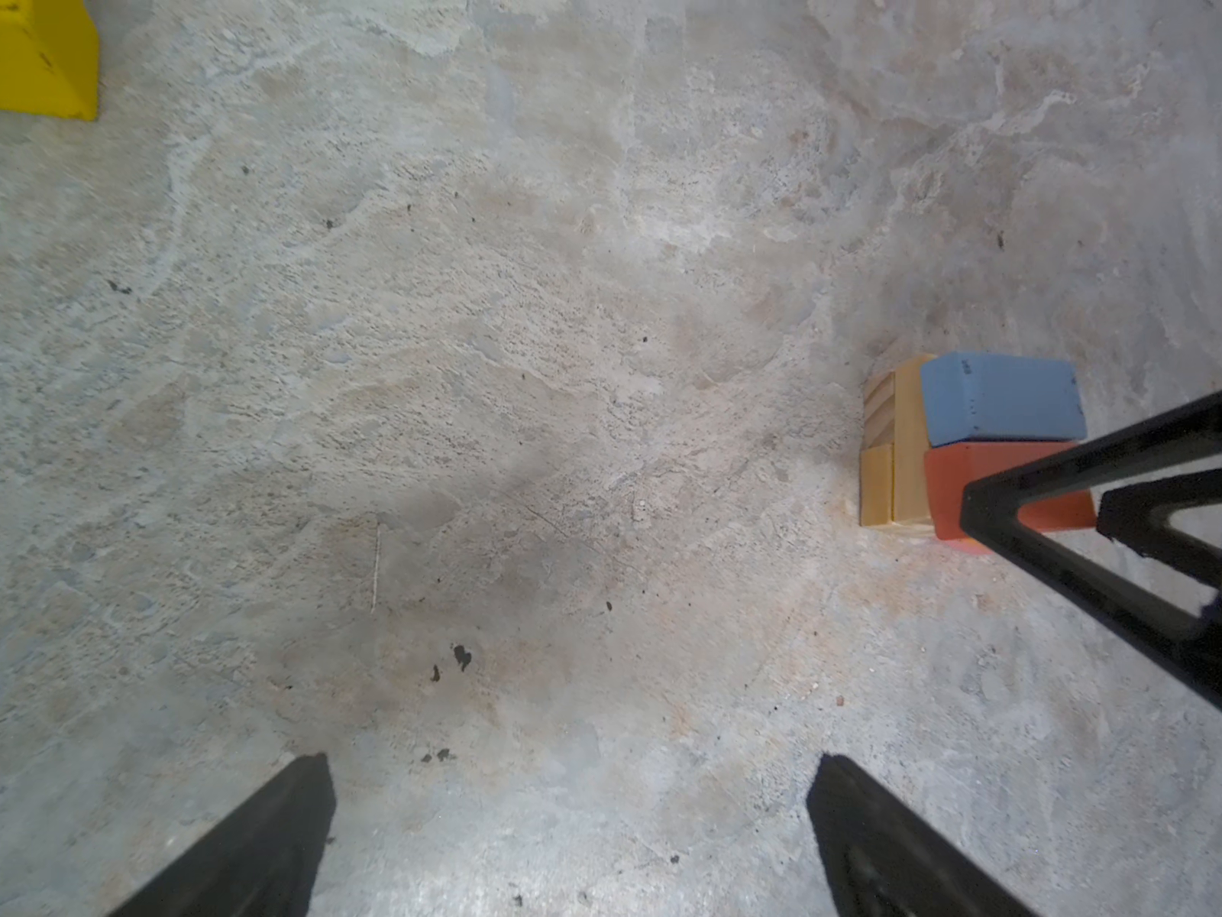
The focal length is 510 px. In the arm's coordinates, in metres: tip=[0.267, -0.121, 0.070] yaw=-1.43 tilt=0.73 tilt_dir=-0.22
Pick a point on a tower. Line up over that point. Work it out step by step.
Tower: at (975, 446)
Spot straight below the gripper: (500, 714)
Offset right in the image ≈ 0.150 m
Offset up in the image ≈ 0.078 m
Image right, in the arm's axes = (cos(yaw), sin(yaw)) = (cos(-1.43), sin(-1.43)) = (0.140, -0.990)
Image up, in the arm's axes = (-sin(yaw), cos(yaw)) = (0.990, 0.140)
Move = offset right × image right + offset up × image up = 0.150 × (0.140, -0.990) + 0.078 × (0.990, 0.140) = (0.098, -0.138) m
New position = tip + move = (0.267, -0.121) + (0.098, -0.138) = (0.365, -0.259) m
Length of the move = √(0.098² + (-0.138)²) = 0.169 m
Lined up already (within 0.02 m)? 0.169 ≥ 0.02, so no
